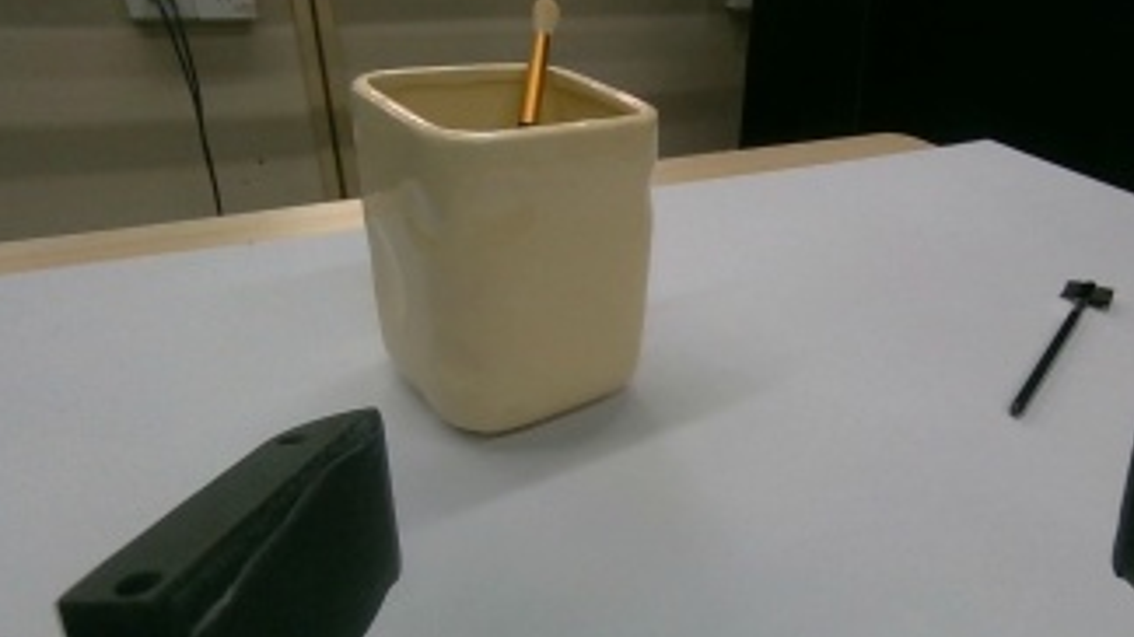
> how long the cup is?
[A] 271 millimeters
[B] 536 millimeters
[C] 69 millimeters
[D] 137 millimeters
D
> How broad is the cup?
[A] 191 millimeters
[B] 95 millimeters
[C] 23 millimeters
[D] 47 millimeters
B
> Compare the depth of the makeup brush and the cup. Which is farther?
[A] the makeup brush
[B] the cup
A
